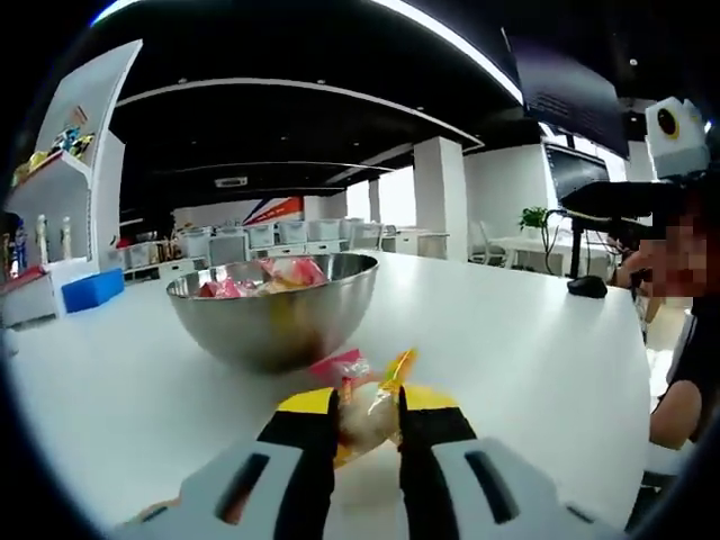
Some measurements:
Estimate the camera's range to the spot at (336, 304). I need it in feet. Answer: 0.5 feet
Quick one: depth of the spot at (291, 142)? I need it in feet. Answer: 12.8 feet
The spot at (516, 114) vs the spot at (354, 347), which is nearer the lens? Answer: The spot at (354, 347)
